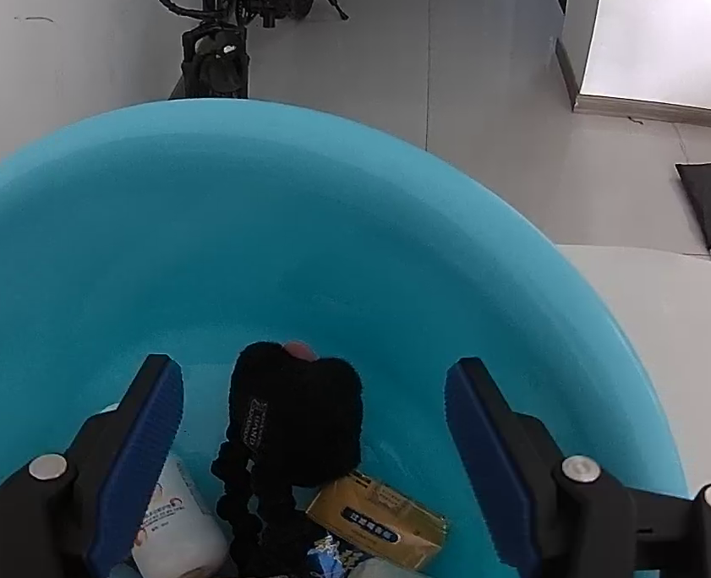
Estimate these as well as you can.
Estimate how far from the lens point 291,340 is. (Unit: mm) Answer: 213 mm
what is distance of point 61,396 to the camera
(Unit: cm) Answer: 21.8 cm
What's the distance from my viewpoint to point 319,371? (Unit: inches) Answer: 7.2 in
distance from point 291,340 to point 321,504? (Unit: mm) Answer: 69 mm
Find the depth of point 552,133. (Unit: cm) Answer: 135.1 cm
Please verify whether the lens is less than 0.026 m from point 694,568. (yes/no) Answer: no
